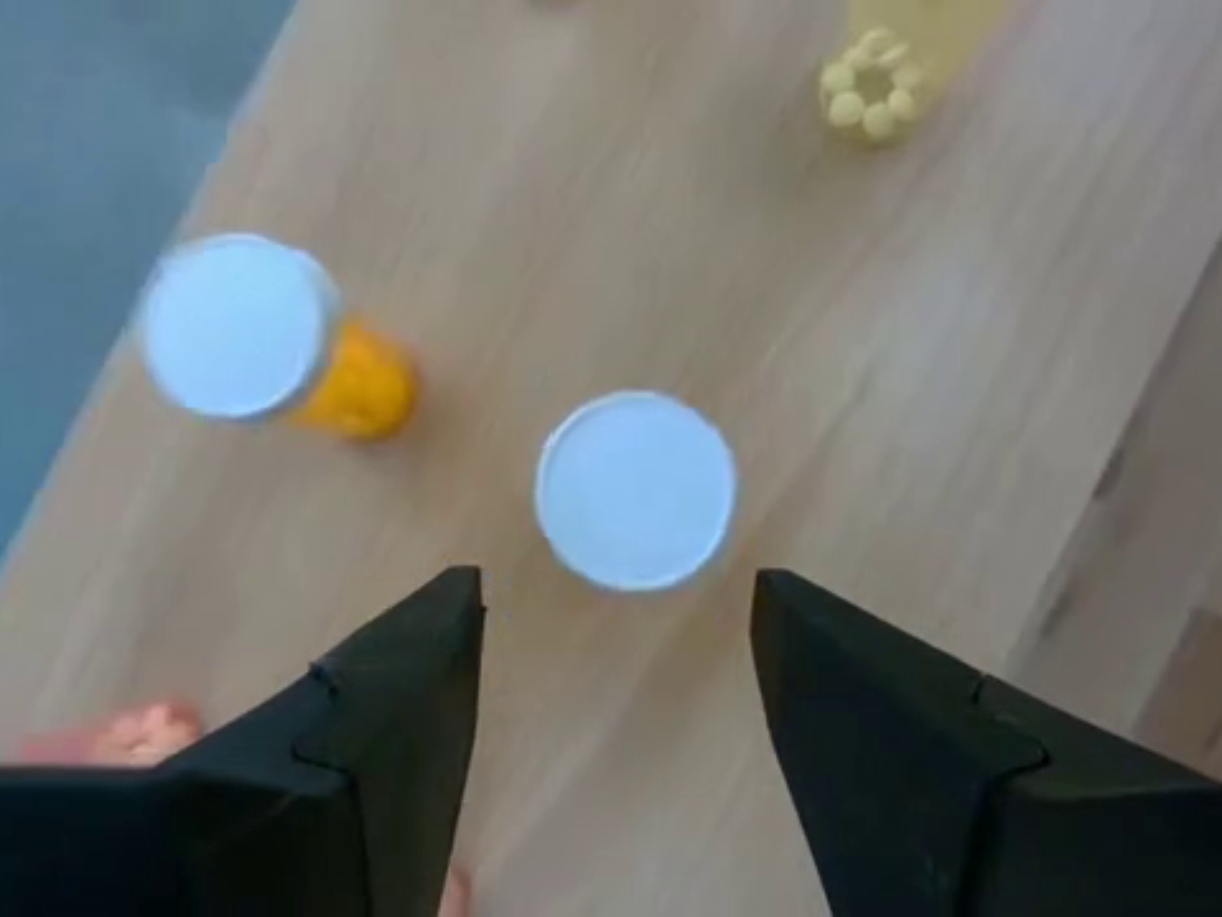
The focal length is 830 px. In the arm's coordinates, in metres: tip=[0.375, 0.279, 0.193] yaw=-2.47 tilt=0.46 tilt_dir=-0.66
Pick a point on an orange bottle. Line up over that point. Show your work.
Orange bottle: at (632, 490)
Spot straight below the gripper: (634, 609)
Gap right in the image: about 0.000 m
Gap up in the image: about 0.015 m
Image right, in the arm's axes = (cos(yaw), sin(yaw)) = (cos(-2.47), sin(-2.47)) = (-0.783, -0.622)
Image up, in the arm's axes = (-sin(yaw), cos(yaw)) = (0.622, -0.783)
Move = gap right * image right + gap up * image up = 0.000 * (-0.783, -0.622) + 0.015 * (0.622, -0.783) = (0.009, -0.012) m
Target = tip + move = (0.375, 0.279) + (0.009, -0.012) = (0.384, 0.267) m
Length of the move = sqrt(0.009^2 + (-0.012)^2) = 0.015 m
Lined up already (within 0.02 m)? 0.015 < 0.02, so yes
